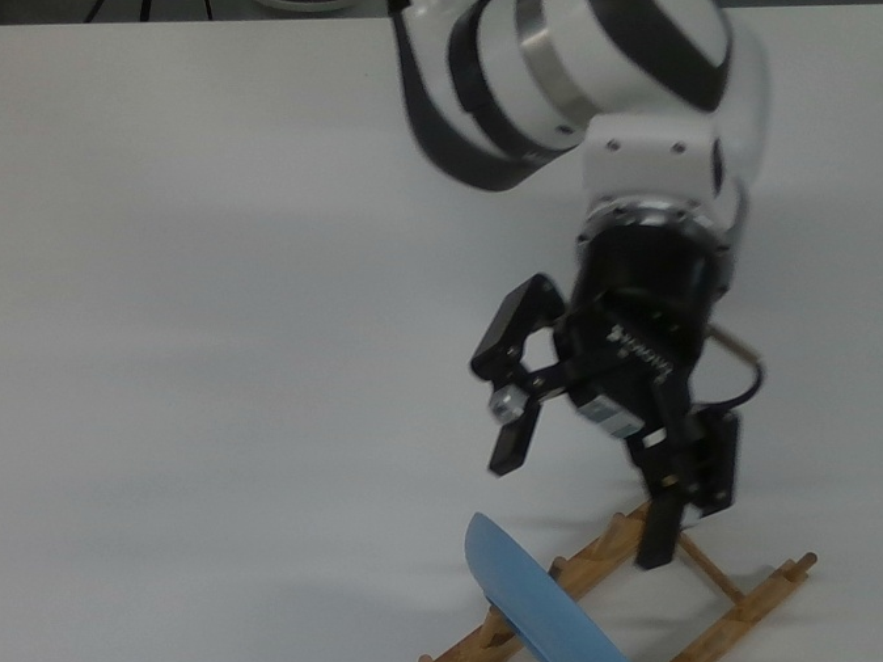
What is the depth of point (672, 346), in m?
0.61
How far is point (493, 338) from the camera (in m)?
0.57
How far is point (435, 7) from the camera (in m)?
0.69
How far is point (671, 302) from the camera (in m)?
0.58
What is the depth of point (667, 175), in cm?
59.7
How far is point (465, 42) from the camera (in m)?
0.67
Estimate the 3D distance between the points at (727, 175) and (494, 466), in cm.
21.4
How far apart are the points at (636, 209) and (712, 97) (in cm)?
8.1
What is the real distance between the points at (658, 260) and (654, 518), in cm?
13.2
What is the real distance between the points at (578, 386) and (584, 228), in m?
0.11
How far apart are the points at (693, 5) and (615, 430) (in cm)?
23.7
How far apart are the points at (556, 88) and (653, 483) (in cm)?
22.2
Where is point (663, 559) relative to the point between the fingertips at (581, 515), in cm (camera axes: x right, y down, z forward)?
4.1, 2.1, 0.6
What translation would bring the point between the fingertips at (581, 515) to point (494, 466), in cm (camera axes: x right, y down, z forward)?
-4.2, -2.4, -0.7
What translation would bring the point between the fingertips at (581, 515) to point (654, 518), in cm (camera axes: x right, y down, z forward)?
4.1, 0.3, 2.7
